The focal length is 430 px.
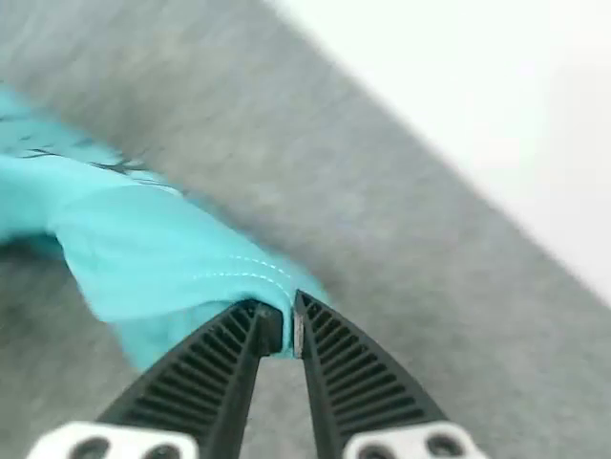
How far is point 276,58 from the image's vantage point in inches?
16.02

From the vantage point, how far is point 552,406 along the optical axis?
39.9cm

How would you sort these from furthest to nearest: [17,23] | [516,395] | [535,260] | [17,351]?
[535,260]
[516,395]
[17,23]
[17,351]

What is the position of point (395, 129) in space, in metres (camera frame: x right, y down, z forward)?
(0.080, -0.100, 0.428)

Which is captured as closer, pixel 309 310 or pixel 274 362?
pixel 309 310

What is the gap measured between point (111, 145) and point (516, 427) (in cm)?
41.7

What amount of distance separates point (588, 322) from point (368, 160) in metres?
0.280

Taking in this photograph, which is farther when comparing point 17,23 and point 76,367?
point 17,23

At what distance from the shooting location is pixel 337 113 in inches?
16.22

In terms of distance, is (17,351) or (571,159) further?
(571,159)

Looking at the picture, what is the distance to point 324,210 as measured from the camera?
38.1 cm

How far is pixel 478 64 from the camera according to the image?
15.37 inches

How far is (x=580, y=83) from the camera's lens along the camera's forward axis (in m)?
0.354

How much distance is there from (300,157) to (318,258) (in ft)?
0.308

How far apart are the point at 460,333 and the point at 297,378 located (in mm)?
157

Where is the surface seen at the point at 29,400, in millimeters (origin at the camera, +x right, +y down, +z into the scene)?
(-186, 111, 280)

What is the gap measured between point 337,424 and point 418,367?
1.008ft

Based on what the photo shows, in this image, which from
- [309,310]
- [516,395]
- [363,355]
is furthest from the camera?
[516,395]

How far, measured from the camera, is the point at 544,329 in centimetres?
42.0

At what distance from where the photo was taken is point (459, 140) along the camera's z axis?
433mm

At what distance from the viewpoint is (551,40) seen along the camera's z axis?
1.134 ft

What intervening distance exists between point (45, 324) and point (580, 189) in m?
0.457

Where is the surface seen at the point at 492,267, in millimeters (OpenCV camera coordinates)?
(173, 36, 420)
